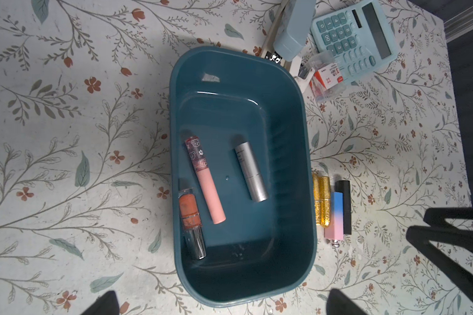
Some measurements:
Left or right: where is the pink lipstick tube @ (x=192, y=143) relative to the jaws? For the pink lipstick tube @ (x=192, y=143), it's left.
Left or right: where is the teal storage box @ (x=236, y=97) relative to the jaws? For the teal storage box @ (x=236, y=97), it's right.
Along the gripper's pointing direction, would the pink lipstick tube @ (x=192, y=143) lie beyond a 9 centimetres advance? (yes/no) Yes.
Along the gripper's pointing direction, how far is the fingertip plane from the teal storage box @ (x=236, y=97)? Roughly 24.7 centimetres.
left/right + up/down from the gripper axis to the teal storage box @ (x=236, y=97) Move 2.2 centimetres right and 5.3 centimetres up.
